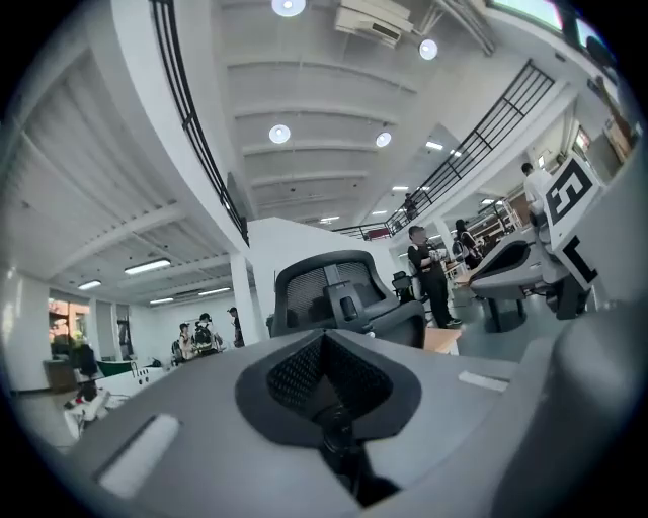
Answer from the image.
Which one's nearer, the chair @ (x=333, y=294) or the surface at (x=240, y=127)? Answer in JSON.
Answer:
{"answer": "chair @ (x=333, y=294)"}
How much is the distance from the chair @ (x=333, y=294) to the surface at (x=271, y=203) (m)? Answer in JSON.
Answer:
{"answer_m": 7.24}
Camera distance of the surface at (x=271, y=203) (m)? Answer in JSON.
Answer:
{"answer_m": 6.64}
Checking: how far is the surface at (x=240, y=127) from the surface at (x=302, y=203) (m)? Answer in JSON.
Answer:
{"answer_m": 4.40}
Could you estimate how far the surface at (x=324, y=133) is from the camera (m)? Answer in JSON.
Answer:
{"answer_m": 4.24}
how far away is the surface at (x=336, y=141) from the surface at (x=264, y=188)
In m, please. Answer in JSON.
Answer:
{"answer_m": 3.33}
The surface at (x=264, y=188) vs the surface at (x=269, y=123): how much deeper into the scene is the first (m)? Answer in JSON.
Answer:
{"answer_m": 2.27}
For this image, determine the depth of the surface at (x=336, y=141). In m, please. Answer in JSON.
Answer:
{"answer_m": 4.64}
